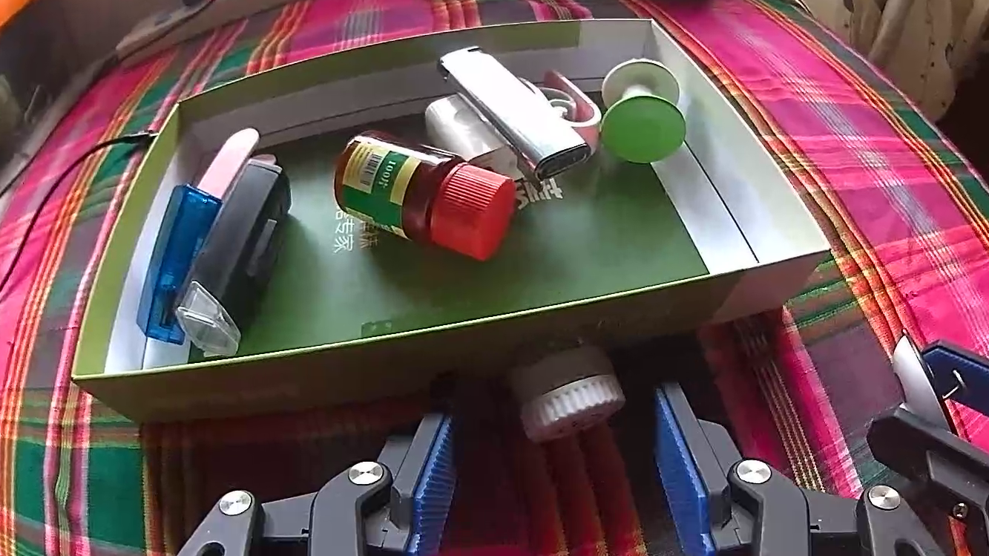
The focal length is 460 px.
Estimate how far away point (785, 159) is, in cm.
20.1
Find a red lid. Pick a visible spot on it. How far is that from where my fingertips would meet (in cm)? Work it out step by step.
Where the fingertips would meet: at (553, 385), depth ≈ 13.1 cm
Red lid: at (475, 202), depth ≈ 13.1 cm
Ahead = object depth − fingertip depth = 13.1 − 13.1 = 0.0 cm
Right of the fingertips ≈ -2.3 cm
Down from the fingertips ≈ -5.3 cm
Total distance = √(ahead² + right² + down²) = √(0.0² + (-2.3)² + (-5.3)²) = 5.8 cm
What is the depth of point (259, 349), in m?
0.125
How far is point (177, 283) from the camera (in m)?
0.111
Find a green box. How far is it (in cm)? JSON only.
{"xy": [615, 252], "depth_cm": 15.9}
